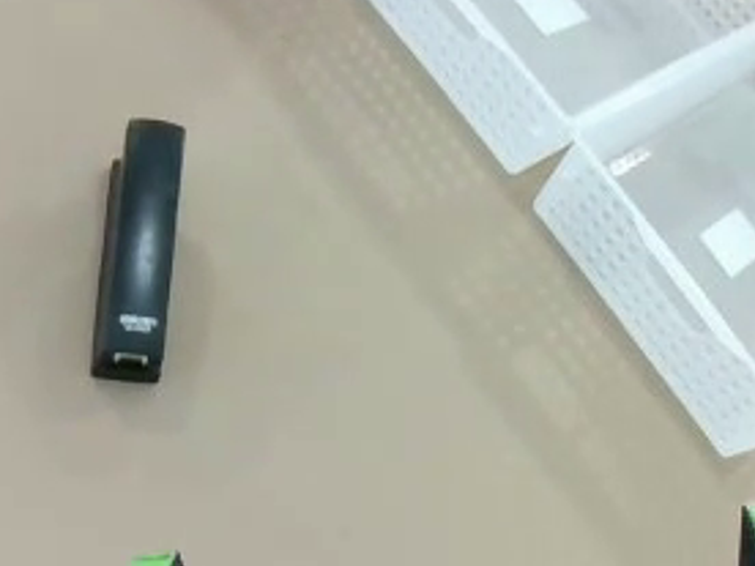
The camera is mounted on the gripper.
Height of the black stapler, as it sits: 0.06 meters
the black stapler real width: 0.03 meters
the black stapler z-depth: 0.44 meters
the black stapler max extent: 0.12 meters
